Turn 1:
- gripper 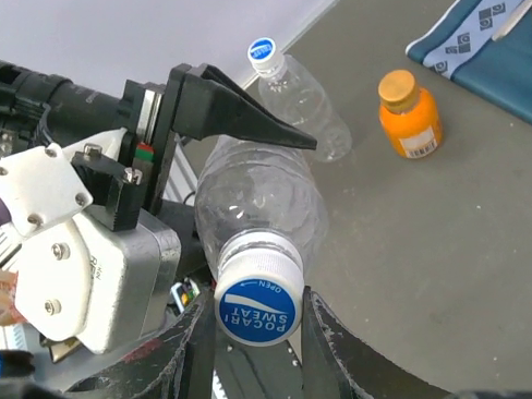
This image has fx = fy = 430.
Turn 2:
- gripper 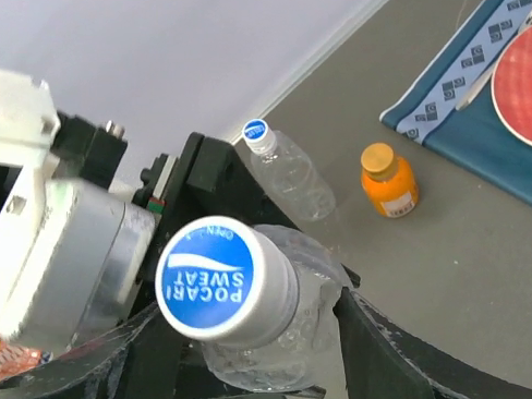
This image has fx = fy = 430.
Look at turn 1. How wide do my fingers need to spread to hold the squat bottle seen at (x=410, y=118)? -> roughly 2.4 inches
